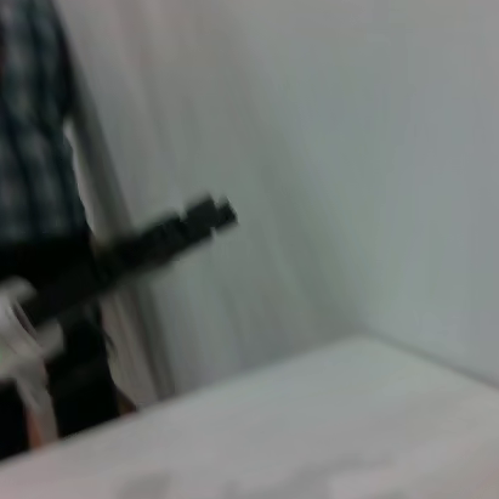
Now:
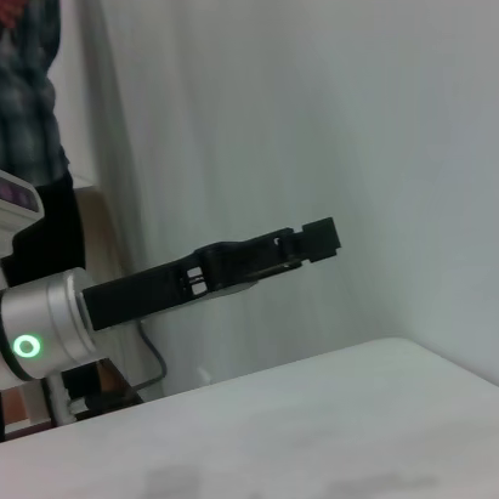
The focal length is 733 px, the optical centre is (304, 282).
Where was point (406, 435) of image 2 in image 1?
[361, 415]
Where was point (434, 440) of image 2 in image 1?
[385, 416]
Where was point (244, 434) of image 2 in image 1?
[219, 431]
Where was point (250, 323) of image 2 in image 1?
[235, 337]
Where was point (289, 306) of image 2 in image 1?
[265, 316]
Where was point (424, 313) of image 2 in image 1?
[376, 307]
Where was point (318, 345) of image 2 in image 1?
[294, 349]
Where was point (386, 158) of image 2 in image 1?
[325, 170]
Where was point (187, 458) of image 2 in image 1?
[168, 458]
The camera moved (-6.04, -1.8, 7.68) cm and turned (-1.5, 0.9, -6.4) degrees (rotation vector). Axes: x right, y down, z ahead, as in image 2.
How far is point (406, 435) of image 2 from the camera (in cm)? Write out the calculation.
Same point in image 1: (361, 415)
Lens distortion: small
With the camera's turn undone = (361, 415) rotated by (1.5, -0.9, 6.4) degrees = (335, 400)
Shift in x = 335 - 406 = -71 px
Pixels from centre = 335 - 304 = 31 px
Depth = (focal length * move right - pixels from centre * move ahead) / shift = (733 * (-6.04) - 31 * 7.68) / (-71) = (-4427.32 - 238.08) / (-71) = -4665.4 / (-71) = 65.7 cm
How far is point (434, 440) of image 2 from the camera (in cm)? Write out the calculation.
Same point in image 1: (385, 416)
Lens distortion: small
With the camera's turn undone = (385, 416) rotated by (1.5, -0.9, 6.4) degrees = (359, 404)
Shift in x = 359 - 434 = -75 px
Pixels from centre = 359 - 304 = 55 px
Depth = (focal length * move right - pixels from centre * move ahead) / shift = (733 * (-6.04) - 55 * 7.68) / (-75) = (-4427.32 - 422.4) / (-75) = -4849.72 / (-75) = 64.7 cm
